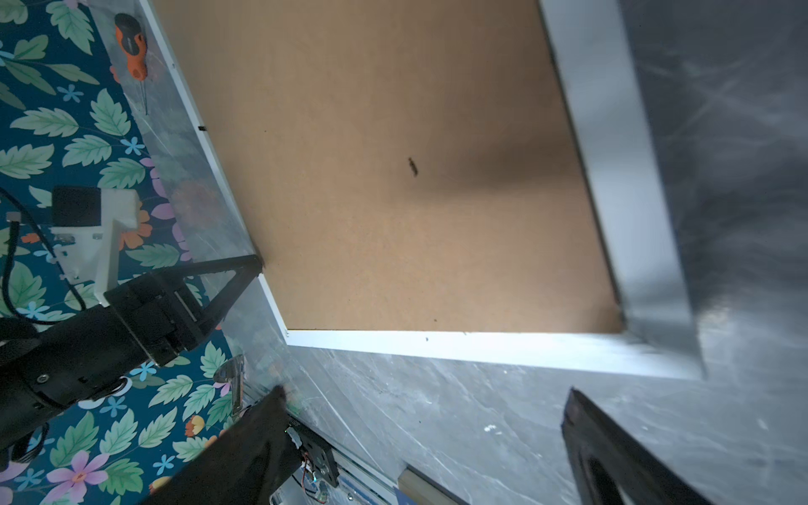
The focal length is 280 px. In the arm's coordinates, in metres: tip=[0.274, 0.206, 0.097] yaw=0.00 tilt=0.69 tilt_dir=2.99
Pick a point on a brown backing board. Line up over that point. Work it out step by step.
Brown backing board: pixel (332, 90)
Where the gripper would land: (507, 305)
Error right in the image: about -0.107 m
Error up in the image: about 0.100 m
Image right, in the arm's axes = (cos(yaw), sin(yaw)) = (cos(0.00), sin(0.00)) = (1.000, 0.000)
Image up, in the arm's axes = (-sin(yaw), cos(yaw)) = (0.000, 1.000)
Move = error right * image right + error up * image up = -0.107 * (1.000, 0.000) + 0.100 * (0.000, 1.000) = (-0.107, 0.100) m
Goal = tip + move = (0.274, 0.206) + (-0.107, 0.100) = (0.167, 0.306) m
Length of the move = sqrt((-0.107)^2 + 0.100^2) = 0.146 m
Lined up before moving (within 0.02 m)? 0.146 >= 0.02, so no
